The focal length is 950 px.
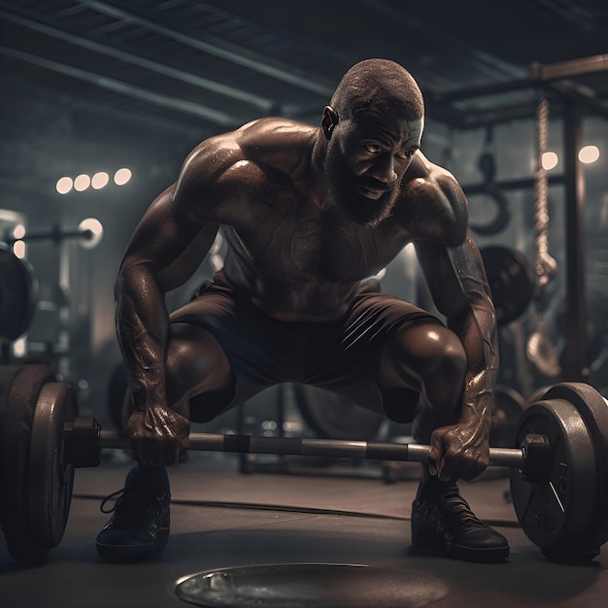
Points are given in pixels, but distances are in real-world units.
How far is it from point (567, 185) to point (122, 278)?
308cm

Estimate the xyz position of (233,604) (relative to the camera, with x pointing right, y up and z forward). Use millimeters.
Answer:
(-135, -575, 1820)

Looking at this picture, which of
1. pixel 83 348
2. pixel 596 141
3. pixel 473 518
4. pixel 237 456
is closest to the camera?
pixel 473 518

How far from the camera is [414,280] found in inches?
285

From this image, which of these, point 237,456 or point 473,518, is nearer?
point 473,518

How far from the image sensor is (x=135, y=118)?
813cm

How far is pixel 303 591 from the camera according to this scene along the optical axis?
192cm

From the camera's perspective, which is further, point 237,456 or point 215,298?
point 237,456

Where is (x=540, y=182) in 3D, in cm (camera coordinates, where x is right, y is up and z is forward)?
(120, 62, 483)

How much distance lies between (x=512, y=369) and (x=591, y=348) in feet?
2.37

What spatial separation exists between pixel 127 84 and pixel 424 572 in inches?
219

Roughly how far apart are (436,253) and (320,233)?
31cm

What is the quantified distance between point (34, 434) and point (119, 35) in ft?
14.3

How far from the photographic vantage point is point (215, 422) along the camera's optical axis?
693 centimetres

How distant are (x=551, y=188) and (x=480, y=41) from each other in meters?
2.06

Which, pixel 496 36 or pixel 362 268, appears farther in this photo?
pixel 496 36

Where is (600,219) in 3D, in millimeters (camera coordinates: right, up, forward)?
(2370, 679, 7605)

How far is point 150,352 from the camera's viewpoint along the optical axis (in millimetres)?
2256

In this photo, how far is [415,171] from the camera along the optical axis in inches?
94.8

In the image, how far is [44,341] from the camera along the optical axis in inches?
291

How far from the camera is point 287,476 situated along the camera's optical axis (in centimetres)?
487

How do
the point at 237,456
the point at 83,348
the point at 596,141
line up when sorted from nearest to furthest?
the point at 237,456, the point at 596,141, the point at 83,348

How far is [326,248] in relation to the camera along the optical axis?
246 cm
